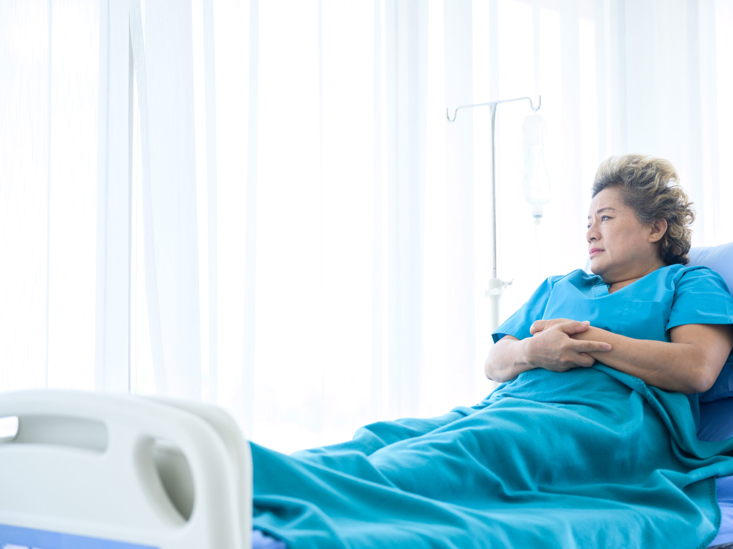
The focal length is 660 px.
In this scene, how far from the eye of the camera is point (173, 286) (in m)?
2.07

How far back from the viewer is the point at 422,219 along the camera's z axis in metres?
2.69

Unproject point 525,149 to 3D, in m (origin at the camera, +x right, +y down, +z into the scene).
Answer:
(0.55, -0.44, 2.27)

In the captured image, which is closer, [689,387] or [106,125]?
[689,387]

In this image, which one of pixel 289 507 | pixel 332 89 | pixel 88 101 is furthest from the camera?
pixel 332 89

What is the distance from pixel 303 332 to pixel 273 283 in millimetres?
210

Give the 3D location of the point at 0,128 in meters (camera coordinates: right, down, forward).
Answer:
(-1.04, -0.41, 1.88)

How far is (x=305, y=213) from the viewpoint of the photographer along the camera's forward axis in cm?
237

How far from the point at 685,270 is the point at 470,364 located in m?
1.31

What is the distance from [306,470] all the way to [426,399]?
5.92 ft

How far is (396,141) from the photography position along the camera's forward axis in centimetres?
263

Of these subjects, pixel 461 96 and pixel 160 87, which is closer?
pixel 160 87

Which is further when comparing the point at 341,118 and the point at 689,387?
the point at 341,118

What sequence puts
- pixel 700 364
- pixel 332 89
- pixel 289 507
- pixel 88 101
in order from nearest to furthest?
pixel 289 507 → pixel 700 364 → pixel 88 101 → pixel 332 89

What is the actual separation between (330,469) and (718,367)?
907 mm

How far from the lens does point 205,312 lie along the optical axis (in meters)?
2.16

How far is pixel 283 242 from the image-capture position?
233cm

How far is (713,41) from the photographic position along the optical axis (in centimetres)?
288

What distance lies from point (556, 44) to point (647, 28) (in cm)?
48

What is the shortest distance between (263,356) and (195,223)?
1.68 ft

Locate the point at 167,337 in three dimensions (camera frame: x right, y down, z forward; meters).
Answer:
(-0.62, 0.20, 2.05)

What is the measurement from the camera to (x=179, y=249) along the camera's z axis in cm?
208

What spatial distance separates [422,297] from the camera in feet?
8.73
